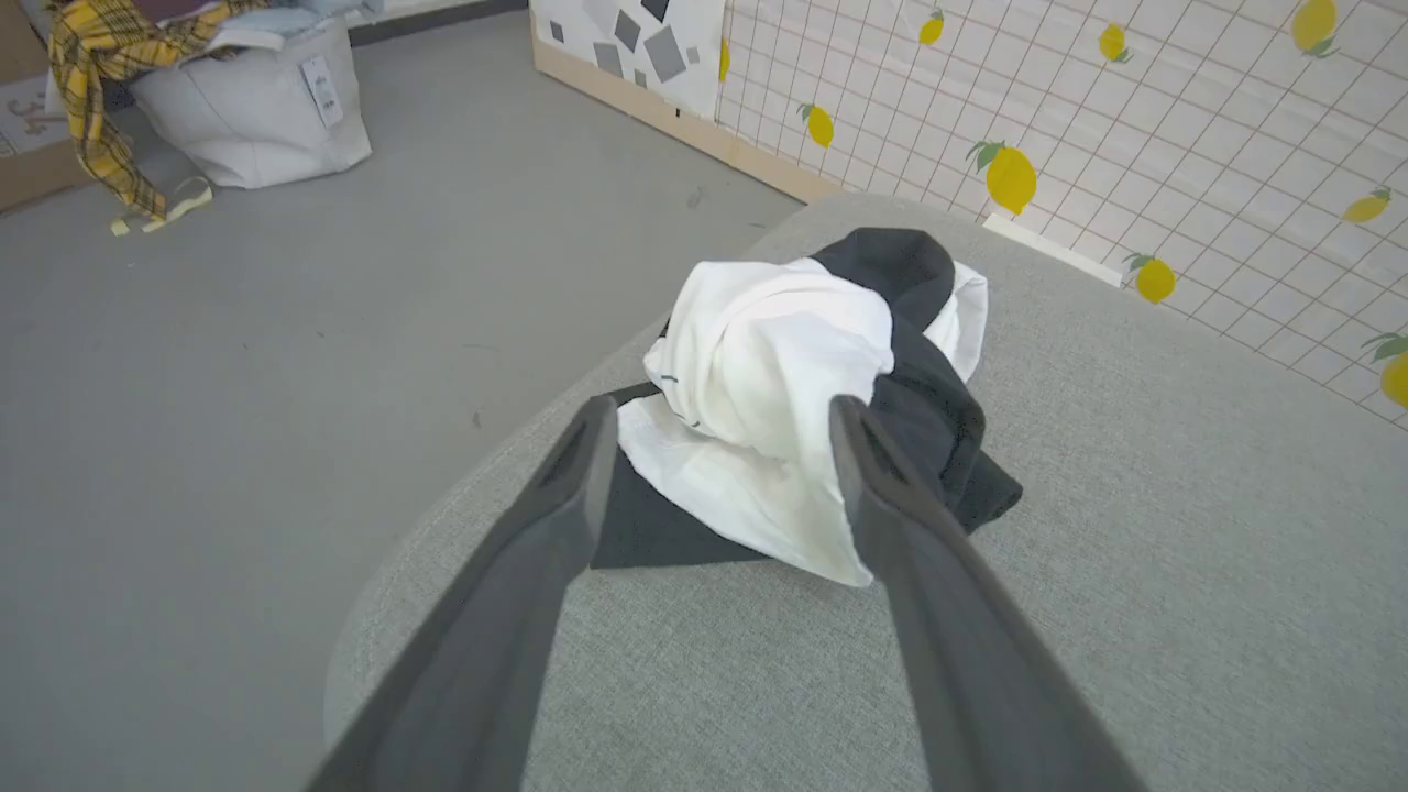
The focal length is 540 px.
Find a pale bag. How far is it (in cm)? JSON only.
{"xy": [237, 111], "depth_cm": 87.5}
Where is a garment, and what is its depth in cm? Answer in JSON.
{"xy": [110, 45], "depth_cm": 71.7}
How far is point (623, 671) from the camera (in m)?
0.204
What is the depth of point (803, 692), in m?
0.200
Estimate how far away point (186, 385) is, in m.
0.717
